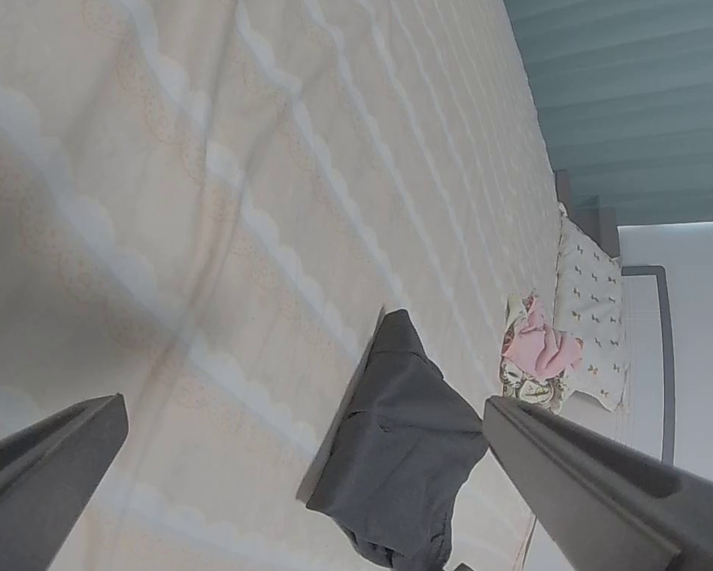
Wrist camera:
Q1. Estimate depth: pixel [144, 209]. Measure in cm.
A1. Close to 15.6cm.

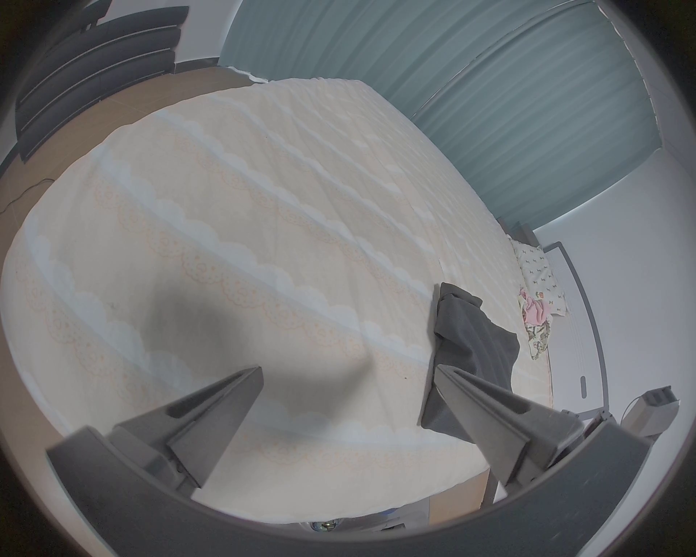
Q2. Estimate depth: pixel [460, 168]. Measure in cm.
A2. Close to 128.1cm.

